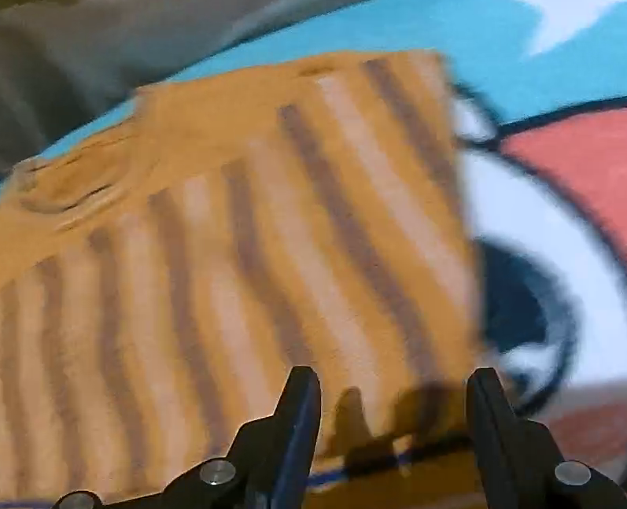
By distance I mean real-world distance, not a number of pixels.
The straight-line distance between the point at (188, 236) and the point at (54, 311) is 107 mm.
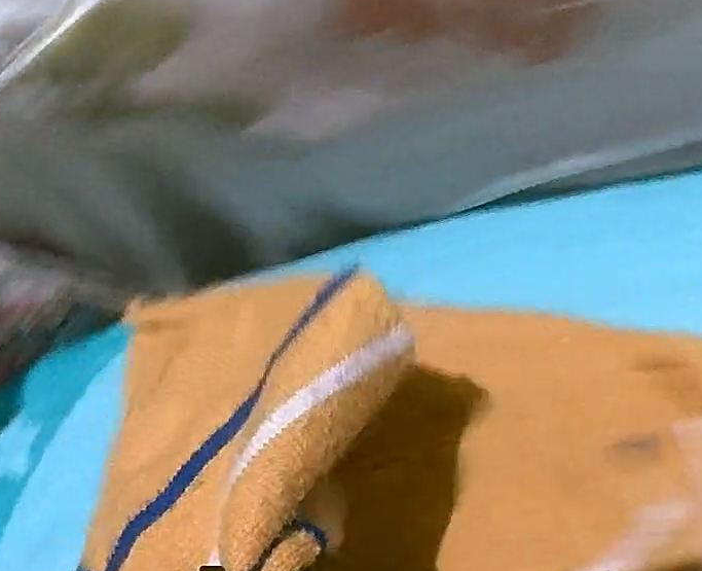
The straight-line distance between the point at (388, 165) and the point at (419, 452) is 133 mm.
